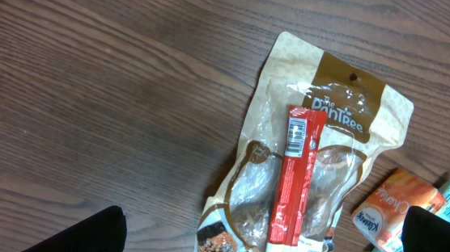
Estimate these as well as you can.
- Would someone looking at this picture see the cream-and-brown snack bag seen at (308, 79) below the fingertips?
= no
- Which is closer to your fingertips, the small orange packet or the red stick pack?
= red stick pack
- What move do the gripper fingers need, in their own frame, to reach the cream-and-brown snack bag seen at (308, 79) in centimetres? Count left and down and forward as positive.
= (-4.3, -0.9, +15.5)
